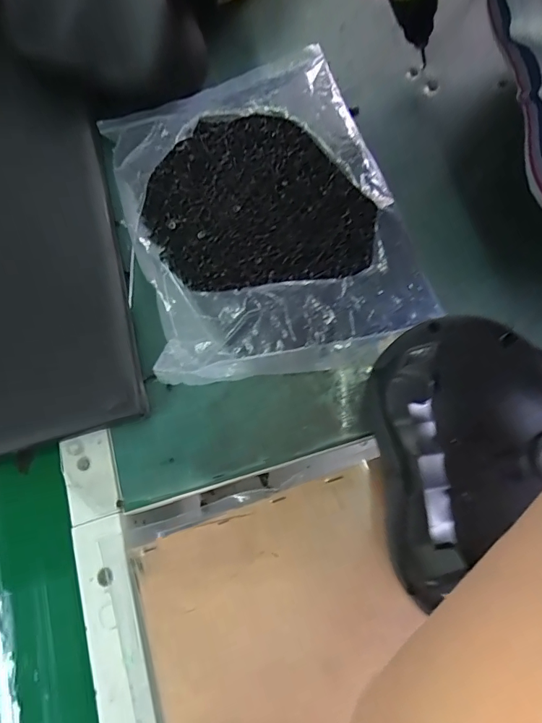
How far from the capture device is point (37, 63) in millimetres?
447

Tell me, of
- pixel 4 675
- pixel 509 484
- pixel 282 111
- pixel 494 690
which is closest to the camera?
pixel 494 690

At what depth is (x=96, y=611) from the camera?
1.036ft

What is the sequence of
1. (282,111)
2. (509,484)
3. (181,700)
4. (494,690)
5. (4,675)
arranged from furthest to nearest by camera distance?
(282,111)
(4,675)
(181,700)
(509,484)
(494,690)

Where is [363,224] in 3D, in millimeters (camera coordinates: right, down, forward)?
(74, -110, 353)

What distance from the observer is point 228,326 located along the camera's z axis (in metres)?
0.321

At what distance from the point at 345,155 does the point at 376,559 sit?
1.064 ft

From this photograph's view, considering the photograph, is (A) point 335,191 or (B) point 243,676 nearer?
(B) point 243,676

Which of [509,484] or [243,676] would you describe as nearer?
[509,484]

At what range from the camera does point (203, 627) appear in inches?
12.00

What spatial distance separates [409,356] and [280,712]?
242 mm

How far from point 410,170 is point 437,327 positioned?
181mm

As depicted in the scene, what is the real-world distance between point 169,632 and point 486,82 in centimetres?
52.4

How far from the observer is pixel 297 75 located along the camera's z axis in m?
0.402

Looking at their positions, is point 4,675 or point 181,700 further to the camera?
point 4,675

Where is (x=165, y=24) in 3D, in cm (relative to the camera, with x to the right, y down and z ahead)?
(-9.6, -30.5, 39.6)

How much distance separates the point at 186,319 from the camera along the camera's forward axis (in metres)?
0.331

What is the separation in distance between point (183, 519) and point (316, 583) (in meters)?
0.106

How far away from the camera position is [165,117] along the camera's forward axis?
1.277ft

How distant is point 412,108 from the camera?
0.406 metres

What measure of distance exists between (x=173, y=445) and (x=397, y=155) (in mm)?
320

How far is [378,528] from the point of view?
0.314m

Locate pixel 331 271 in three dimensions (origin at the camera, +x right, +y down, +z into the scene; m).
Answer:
(0.047, -0.070, 0.341)
